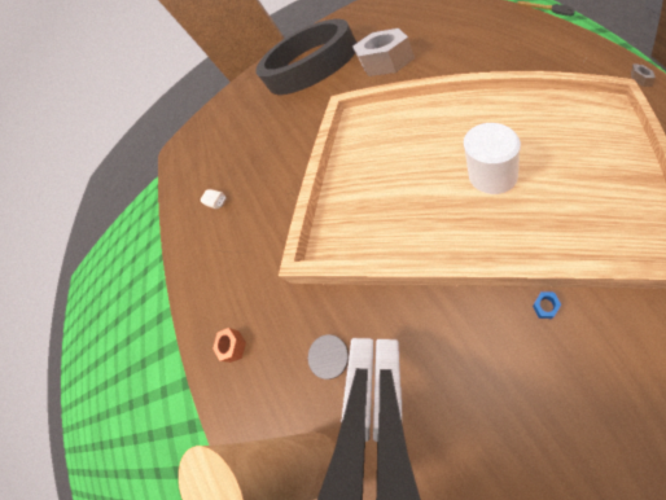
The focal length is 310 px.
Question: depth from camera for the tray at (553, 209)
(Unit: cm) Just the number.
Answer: 11.0

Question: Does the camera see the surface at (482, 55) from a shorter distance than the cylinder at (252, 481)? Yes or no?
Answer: No

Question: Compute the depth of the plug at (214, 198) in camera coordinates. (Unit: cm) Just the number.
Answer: 21.8

